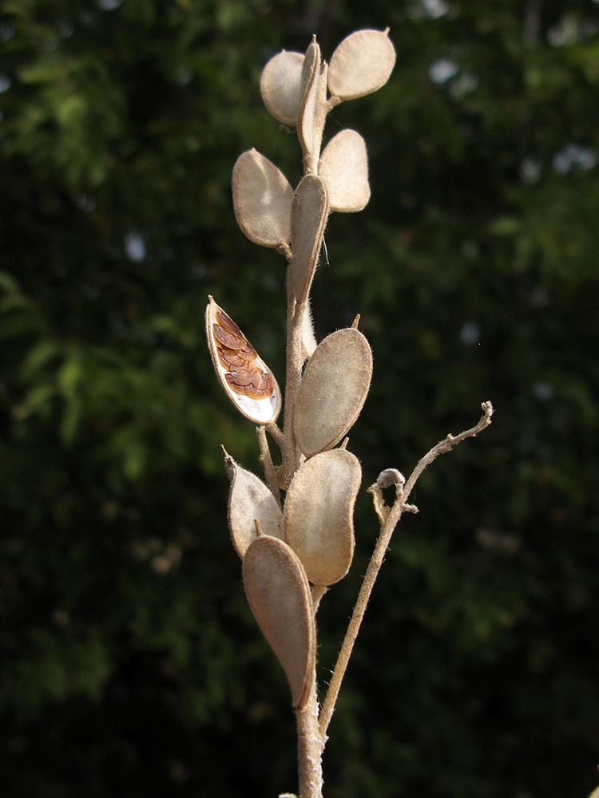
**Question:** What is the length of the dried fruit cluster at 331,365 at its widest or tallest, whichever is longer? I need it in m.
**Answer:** 0.107 m.

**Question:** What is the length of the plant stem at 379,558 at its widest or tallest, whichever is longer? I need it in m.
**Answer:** 0.058 m.

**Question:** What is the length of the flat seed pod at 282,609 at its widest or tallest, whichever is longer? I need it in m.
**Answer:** 0.025 m.

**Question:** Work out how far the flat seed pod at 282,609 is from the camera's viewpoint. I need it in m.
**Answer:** 0.176 m.

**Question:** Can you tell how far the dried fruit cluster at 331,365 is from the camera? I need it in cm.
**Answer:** 19.2 cm.

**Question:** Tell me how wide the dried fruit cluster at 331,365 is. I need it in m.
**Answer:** 0.026 m.

